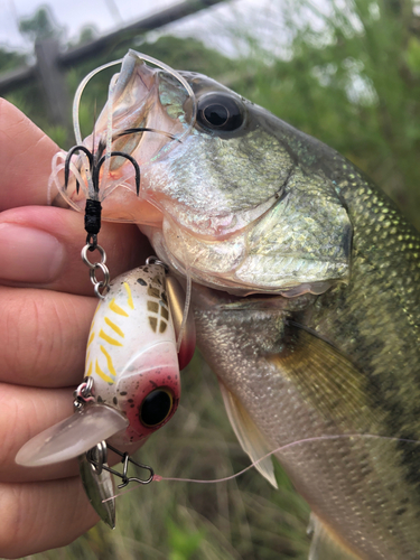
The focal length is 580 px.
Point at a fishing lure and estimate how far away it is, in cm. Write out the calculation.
Position in the image: (120, 364)
Opposite edges: (103, 519), (137, 166)
Apparent span = √((137 - 103)² + (519 - 166)²) = 355 px
True span ≈ 6.3 cm
Depth = focal length · true span / apparent span = 580 · 6.3 / 355 = 10.3 cm
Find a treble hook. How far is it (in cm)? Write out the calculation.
Position in the image: (98, 167)
Opposite edges: (64, 164), (139, 170)
Apparent span = √((139 - 64)² + (170 - 164)²) = 75 px
True span ≈ 1.4 cm
Depth = focal length · true span / apparent span = 580 · 1.4 / 75 = 10.8 cm
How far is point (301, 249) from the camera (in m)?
0.120
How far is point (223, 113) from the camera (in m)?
0.121
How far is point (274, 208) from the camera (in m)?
0.121
